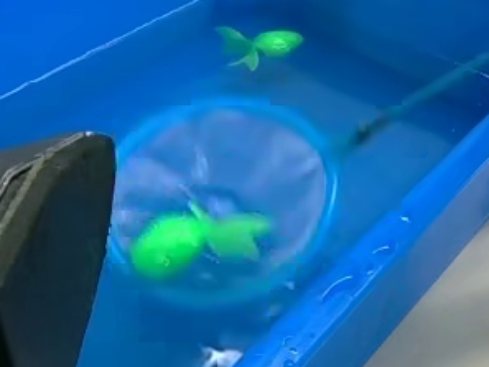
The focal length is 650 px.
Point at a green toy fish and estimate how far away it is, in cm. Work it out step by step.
Position in the image: (173, 241)
Opposite edges: (128, 251), (268, 221)
Size in pixels = sqrt((268 - 128)**2 + (251 - 221)**2) = 143 px
True size ~ 4.6 cm
Depth = focal length * true size / size in pixels = 650 * 4.6 / 143 = 20.9 cm
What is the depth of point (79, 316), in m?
0.082
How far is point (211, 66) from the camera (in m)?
0.312
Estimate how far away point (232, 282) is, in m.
0.203
